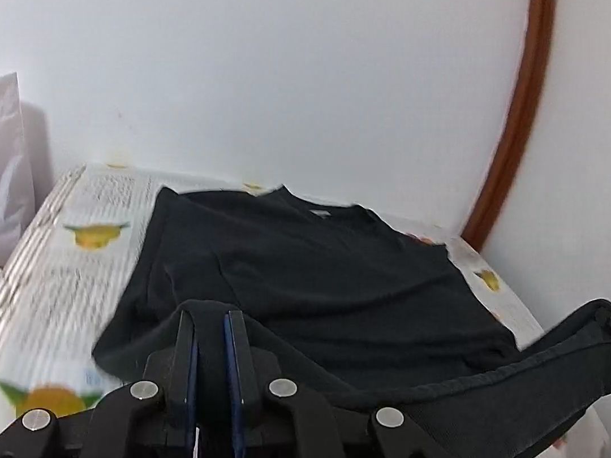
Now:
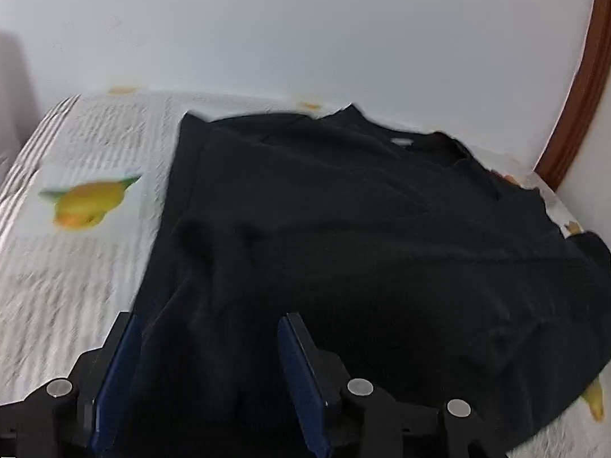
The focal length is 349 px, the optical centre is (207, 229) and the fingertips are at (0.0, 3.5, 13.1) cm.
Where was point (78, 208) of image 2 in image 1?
[89, 238]
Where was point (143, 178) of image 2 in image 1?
[131, 226]
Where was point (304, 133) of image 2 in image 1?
[245, 205]
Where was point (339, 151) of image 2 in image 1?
[270, 218]
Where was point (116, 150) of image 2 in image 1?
[113, 206]
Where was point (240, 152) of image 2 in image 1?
[197, 215]
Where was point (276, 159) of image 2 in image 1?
[218, 220]
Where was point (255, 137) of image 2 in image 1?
[209, 206]
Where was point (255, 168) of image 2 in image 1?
[204, 224]
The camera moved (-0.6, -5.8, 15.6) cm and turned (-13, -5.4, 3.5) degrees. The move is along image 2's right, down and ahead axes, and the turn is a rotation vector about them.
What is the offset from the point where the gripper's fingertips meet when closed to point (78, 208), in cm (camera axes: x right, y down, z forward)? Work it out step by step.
In image 1: (89, 238)
Lens distortion: small
Without the rotation = (89, 238) rotated by (13, 5.4, -3.5) degrees = (121, 165)
Disparity in x = 121 - 78 = 43 px
Pixels from centre = 121 - 207 = -86 px
Depth = (focal length × move right - pixels from centre × move ahead) / disparity = (349 × (-0.6) - (-86) × 15.6) / 43 = (-209.4 - (-1341.6)) / 43 = 1132.2 / 43 = 26.3 cm
Right of the camera ≈ -10.3 cm
Down from the camera ≈ -1.6 cm
From the fingertips = (right, down, depth) - fingertips = (-10.3, -1.6, 26.3) - (0.0, 3.5, 13.1) = (-10.3, -5.1, 13.2) cm
If I closed now, would that point be between the fingertips? no
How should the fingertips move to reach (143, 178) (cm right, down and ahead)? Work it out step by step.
In image 1: (131, 226)
Lens distortion: too large to triangulate
Estimated depth ≈ 29.1 cm
Right of the camera ≈ -5.5 cm
Down from the camera ≈ -4.3 cm
From the fingertips = (right, down, depth) - fingertips = (-5.5, -4.3, 29.1) - (0.0, 3.5, 13.1) = (-5.5, -7.8, 16.0) cm
If I closed now, would that point be between the fingertips? no
